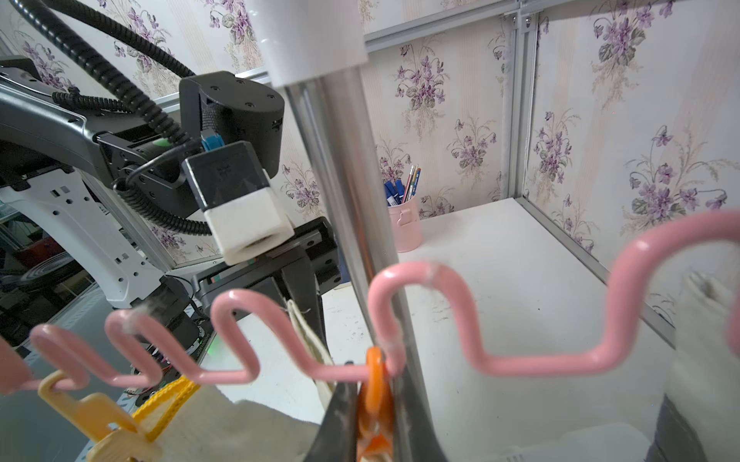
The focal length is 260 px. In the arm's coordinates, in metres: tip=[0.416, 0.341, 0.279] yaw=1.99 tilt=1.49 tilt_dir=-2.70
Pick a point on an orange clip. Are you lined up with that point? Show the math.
Orange clip: pixel (375, 384)
Spot straight below the gripper: (374, 377)
Offset right in the picture ≈ 0.004 m
Offset up in the picture ≈ -0.013 m
Picture right, in the arm's axes = (cos(yaw), sin(yaw)) = (cos(1.99), sin(1.99)) = (-0.407, 0.913)
Picture up, in the arm's axes = (-sin(yaw), cos(yaw)) = (-0.913, -0.407)
Move = offset right * picture right + offset up * picture up = 0.004 * (-0.407, 0.913) + (-0.013) * (-0.913, -0.407) = (0.010, 0.009) m
Target = tip + move = (0.416, 0.341) + (0.010, 0.009) = (0.426, 0.350) m
Distance to move = sqrt(0.010^2 + 0.009^2) = 0.013 m
Lined up (within 0.02 m)? 0.013 < 0.02, so yes
